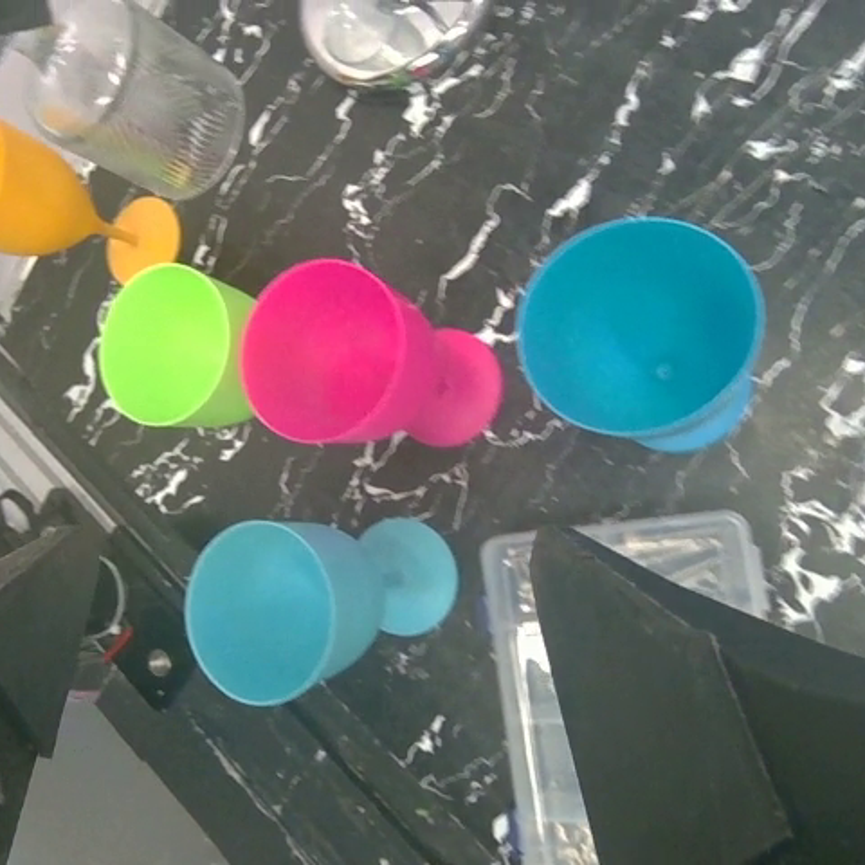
Q1. True or false: from the camera, it is false that the green cup at (170,341) is left of the blue cup at (301,590)?
A1. False.

Q2. Which side of centre, left or right, is the only one the green cup at (170,341) is absent from?
A2. Right.

Q3. If the blue cup at (301,590) were pushed to the right in the image, would it end up nearer the photo's centre?
A3. Yes.

Q4. Going from the bottom of the image toward the top, which do you get to later: the blue cup at (301,590) or the pink cup at (355,377)?
A4. The pink cup.

